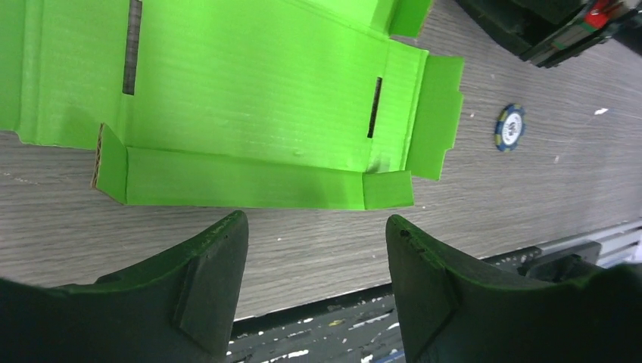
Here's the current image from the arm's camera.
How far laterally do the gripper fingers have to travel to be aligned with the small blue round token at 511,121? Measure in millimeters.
With respect to the gripper tips, the lateral displacement of the small blue round token at 511,121 is 159 millimeters to the right.
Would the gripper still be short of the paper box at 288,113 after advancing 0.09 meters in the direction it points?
No
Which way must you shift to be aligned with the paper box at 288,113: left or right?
To line up with the paper box at 288,113, the gripper must shift left.
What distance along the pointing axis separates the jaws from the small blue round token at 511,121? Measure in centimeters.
The approach-axis offset between the TCP and the small blue round token at 511,121 is 12.8 centimeters.
